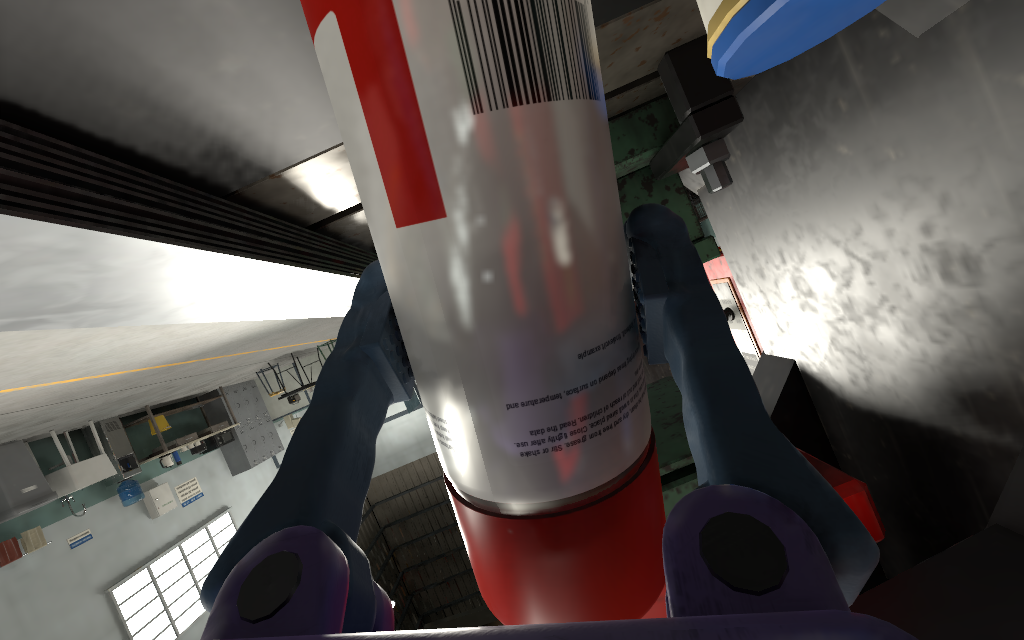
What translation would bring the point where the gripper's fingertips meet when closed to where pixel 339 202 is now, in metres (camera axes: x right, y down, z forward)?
(-0.129, -0.073, 0.180)

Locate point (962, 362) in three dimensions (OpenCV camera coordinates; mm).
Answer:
(467, 44, 443)

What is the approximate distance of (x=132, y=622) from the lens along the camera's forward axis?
6.130 meters

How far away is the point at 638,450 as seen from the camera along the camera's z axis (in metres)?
0.109

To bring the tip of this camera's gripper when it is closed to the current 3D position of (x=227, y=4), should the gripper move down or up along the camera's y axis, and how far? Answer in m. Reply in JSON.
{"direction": "up", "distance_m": 0.086}

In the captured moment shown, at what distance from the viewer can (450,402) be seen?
10.1cm

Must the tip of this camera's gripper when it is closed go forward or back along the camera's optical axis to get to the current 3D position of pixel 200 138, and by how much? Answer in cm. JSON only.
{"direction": "forward", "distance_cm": 5.4}

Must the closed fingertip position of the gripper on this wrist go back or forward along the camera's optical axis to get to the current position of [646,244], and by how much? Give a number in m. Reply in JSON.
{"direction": "back", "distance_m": 0.024}

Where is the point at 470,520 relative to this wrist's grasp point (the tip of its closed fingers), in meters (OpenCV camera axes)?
(-0.013, 0.067, -0.022)

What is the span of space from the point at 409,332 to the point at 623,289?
0.052 meters

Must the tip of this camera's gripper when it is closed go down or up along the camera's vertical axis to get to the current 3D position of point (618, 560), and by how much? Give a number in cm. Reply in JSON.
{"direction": "down", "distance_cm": 7.5}

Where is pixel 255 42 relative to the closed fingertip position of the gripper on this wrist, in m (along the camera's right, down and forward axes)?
(-0.094, -0.086, 0.018)

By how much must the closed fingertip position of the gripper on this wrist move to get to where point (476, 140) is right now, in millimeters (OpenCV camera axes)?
(-8, -19, -56)

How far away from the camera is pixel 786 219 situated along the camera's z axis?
61.5 centimetres

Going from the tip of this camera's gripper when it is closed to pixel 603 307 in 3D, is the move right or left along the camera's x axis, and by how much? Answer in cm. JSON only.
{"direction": "right", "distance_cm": 1.9}

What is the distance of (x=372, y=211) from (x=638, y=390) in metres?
0.077

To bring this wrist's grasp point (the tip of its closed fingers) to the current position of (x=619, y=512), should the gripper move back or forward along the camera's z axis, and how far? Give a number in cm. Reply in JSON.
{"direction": "back", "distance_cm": 2.9}

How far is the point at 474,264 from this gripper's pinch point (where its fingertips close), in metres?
0.050

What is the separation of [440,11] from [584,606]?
13.5 cm

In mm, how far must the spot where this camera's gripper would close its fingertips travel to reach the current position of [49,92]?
164
